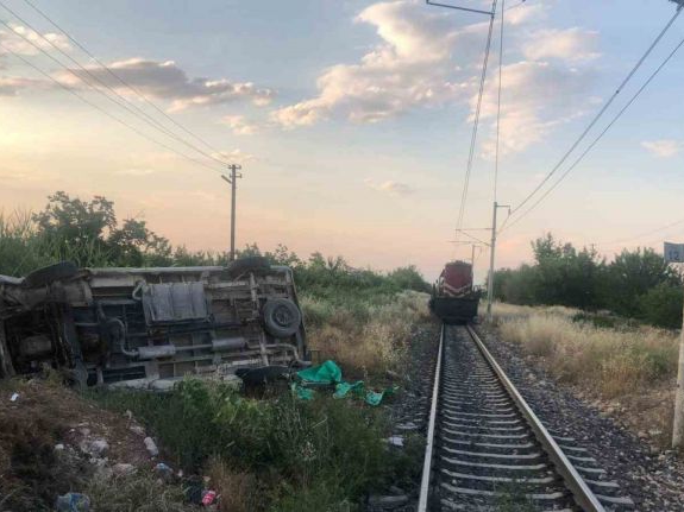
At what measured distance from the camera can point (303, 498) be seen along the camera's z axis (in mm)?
4899

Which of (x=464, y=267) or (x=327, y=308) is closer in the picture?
(x=327, y=308)

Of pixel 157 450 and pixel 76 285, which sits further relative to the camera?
pixel 76 285

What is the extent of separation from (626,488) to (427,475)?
2.23m

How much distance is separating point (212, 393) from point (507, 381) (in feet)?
24.2

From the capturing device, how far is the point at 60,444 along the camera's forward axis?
5120mm

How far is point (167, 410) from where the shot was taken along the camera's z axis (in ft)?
21.8

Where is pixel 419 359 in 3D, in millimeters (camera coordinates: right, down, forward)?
(2162, 2893, 16501)

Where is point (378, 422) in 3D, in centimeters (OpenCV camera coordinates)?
(48, 214, 761)

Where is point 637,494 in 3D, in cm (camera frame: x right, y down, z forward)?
(310, 251, 616)

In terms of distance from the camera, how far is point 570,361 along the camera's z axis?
46.4 feet

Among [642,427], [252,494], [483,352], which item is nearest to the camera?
[252,494]

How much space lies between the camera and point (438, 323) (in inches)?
1369

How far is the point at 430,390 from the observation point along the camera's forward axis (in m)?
11.5

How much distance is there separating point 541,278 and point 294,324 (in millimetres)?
69498

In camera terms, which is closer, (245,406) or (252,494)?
(252,494)

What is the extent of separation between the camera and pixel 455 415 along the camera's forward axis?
31.0 ft

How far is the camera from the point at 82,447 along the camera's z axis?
529cm

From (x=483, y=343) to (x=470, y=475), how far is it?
16.5m

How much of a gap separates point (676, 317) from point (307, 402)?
1849 inches

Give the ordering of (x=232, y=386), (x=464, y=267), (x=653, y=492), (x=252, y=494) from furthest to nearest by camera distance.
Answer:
(x=464, y=267)
(x=232, y=386)
(x=653, y=492)
(x=252, y=494)

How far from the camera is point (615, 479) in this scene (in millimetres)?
6586

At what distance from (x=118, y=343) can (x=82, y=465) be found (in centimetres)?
352
